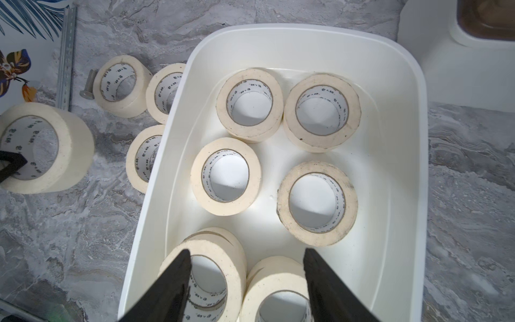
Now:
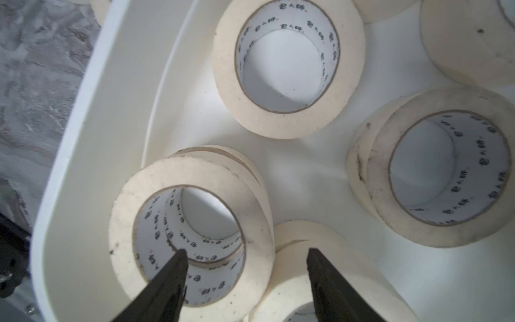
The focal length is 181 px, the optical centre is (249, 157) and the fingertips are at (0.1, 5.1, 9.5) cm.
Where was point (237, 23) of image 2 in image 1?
[199, 167]
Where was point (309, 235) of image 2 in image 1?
[266, 263]
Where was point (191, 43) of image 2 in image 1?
[180, 182]
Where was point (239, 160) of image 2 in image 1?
[216, 233]
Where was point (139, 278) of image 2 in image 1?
out of view
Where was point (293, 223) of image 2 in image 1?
[261, 261]
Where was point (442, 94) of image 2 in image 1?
[298, 168]
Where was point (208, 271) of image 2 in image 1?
[215, 310]
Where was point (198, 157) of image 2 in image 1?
[193, 239]
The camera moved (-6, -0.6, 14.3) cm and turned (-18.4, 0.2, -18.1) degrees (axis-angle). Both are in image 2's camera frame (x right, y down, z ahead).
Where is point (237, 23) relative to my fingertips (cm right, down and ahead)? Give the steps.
Same point in image 1: (199, 167)
Lens distortion: small, but non-square pixels can throw off triangulation
Depth ≈ 14.6 cm
Right of the camera ≈ -1.0 cm
Down from the camera ≈ -10.1 cm
From the fingertips = (right, down, depth) - fingertips = (-1.0, -10.1, 14.6) - (0.1, 5.1, 9.5) = (-1.1, -15.2, 5.1) cm
Between the fingers? no
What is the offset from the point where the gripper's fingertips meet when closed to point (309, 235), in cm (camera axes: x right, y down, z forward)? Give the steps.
Same point in image 1: (266, 263)
Lens distortion: small
With the camera's turn undone = (266, 263) rotated by (18.4, -0.2, 18.1) degrees = (242, 196)
Shift in x = 242 - 309 = -67 px
Pixels from centre = 242 - 249 = -7 px
Depth = (focal length · move right - pixels from centre · move ahead) / shift = (181 · (-6) - (-7) · 14.3) / (-67) = (-1086 - (-100.1)) / (-67) = -985.9 / (-67) = 14.7 cm
Right of the camera ≈ 5.0 cm
Down from the camera ≈ 6.0 cm
From the fingertips = (right, down, depth) - fingertips = (5.0, 6.0, 14.7) - (0.1, 5.1, 9.5) = (4.9, 0.9, 5.2) cm
Between the fingers? no
